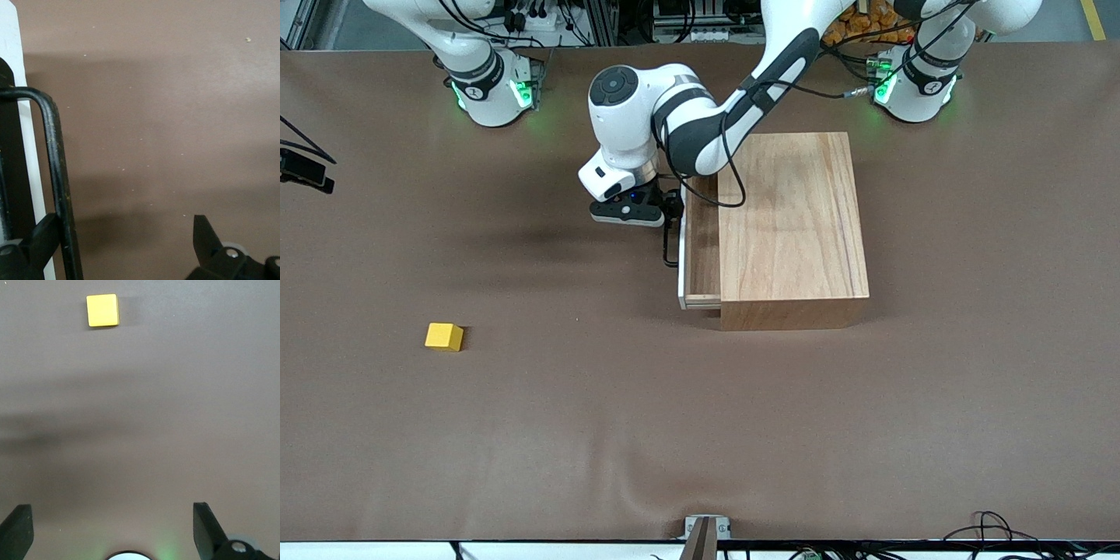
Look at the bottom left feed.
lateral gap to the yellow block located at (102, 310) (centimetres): left by 3.5
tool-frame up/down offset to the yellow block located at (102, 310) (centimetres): up by 19.1
